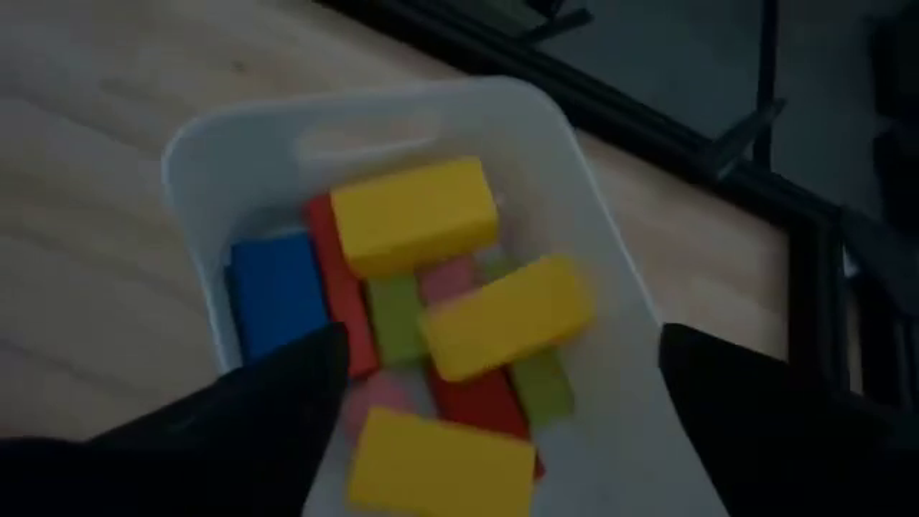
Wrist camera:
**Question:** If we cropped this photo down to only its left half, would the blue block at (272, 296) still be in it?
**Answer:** Yes.

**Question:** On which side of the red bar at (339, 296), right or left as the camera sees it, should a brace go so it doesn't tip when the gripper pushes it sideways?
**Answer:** Left.

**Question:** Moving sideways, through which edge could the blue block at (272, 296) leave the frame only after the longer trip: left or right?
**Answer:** Right.

